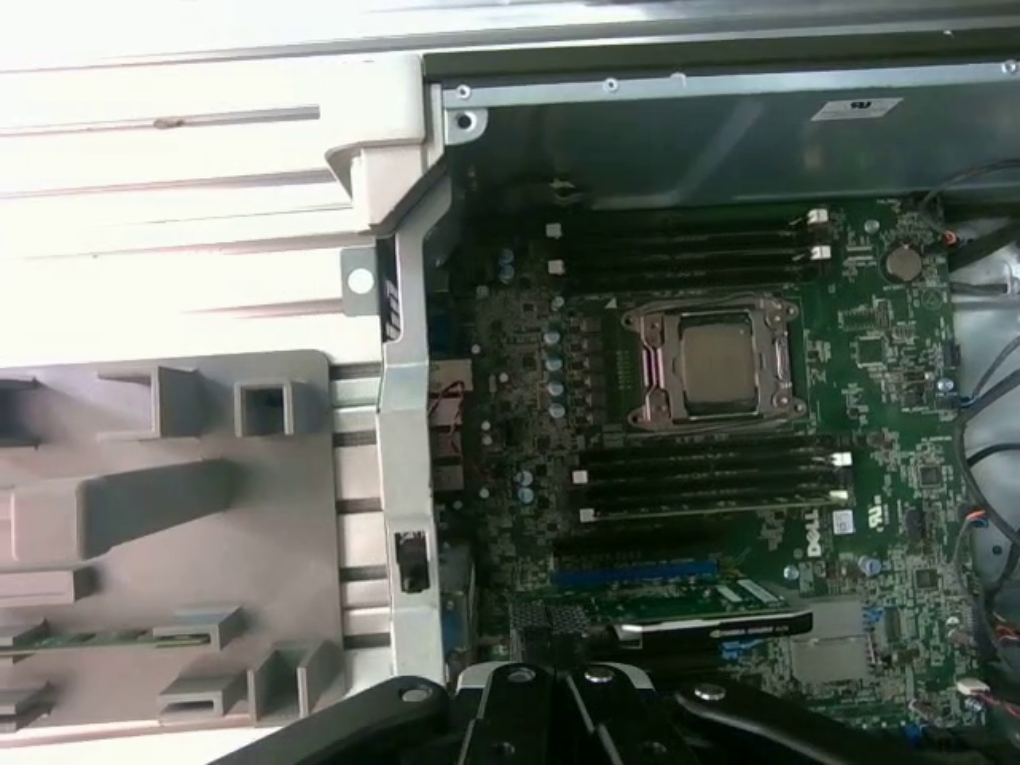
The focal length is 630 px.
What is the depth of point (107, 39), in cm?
37.9
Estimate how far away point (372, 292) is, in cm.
22.2
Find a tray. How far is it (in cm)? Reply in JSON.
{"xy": [145, 510], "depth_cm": 27.1}
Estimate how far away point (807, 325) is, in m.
0.362
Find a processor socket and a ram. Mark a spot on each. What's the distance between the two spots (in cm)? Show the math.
Processor socket: pixel (716, 357), depth ≈ 35.4 cm
Ram: pixel (102, 636), depth ≈ 35.0 cm
Gap in the image plane ≈ 37.8 cm
Depth gap = 35.4 - 35.0 = 0.4 cm
Total distance = √(gap in the image plane² + depth gap²) = √(37.8² + 0.4²) = 37.8 cm
